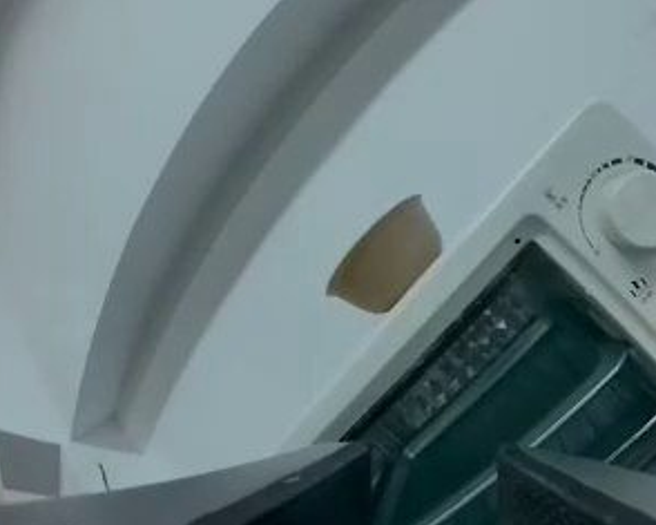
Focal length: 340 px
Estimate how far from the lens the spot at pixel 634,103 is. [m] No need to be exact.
It's 0.36 m away.
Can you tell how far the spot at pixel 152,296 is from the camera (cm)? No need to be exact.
77 cm.
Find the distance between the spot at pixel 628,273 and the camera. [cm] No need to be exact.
The depth is 11 cm.
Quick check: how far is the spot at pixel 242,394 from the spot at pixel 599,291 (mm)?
approx 724 mm
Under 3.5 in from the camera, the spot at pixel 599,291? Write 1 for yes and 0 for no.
0
